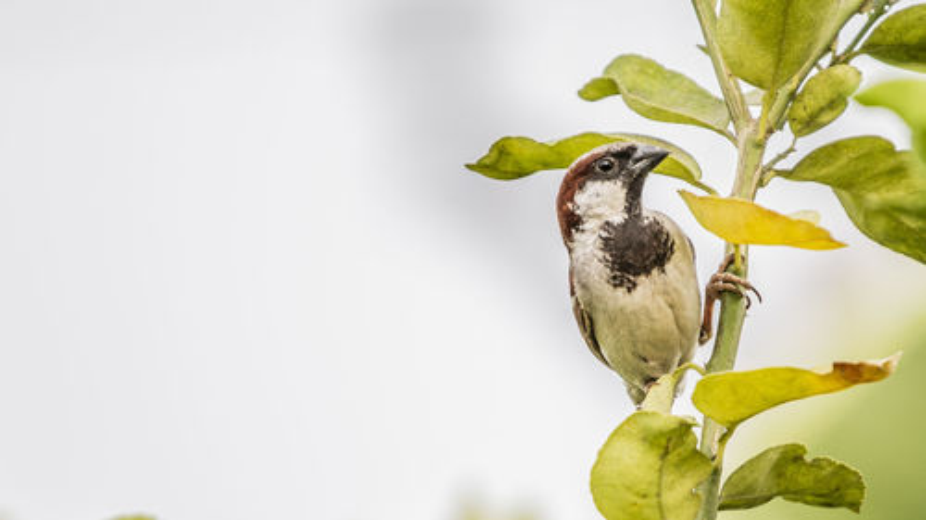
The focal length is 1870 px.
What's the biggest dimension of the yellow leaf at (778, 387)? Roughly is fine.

~2 inches.

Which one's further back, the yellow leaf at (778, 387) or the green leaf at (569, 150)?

The green leaf.

